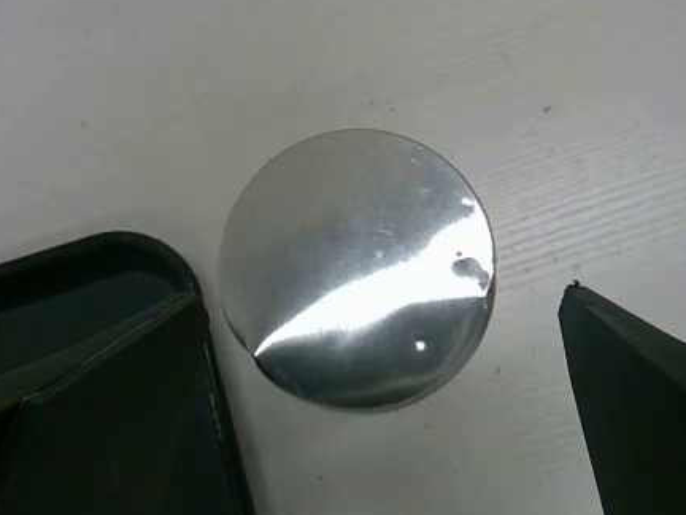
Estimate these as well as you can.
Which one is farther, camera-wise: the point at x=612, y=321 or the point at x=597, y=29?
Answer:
I think the point at x=597, y=29.
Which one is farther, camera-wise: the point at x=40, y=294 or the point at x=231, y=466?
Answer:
I think the point at x=40, y=294.
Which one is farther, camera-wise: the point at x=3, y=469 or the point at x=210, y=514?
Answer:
I think the point at x=210, y=514.
